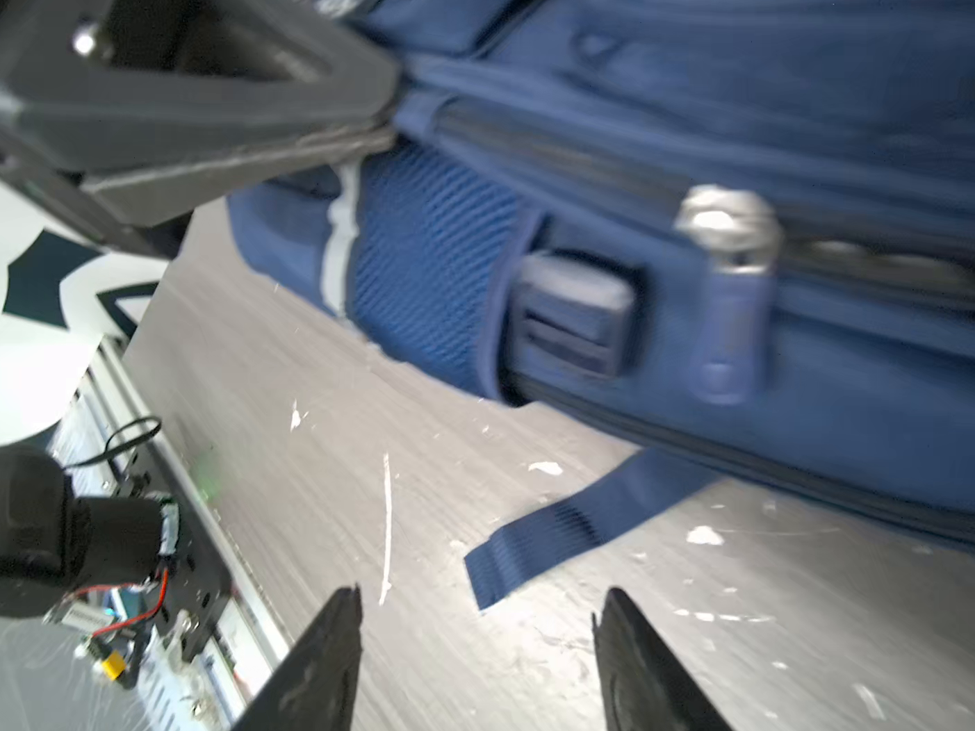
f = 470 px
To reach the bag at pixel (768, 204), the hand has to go right.
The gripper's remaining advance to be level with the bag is 2.5cm.
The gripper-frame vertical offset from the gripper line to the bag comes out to 7.0cm up.
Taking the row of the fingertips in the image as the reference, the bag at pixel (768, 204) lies above it.
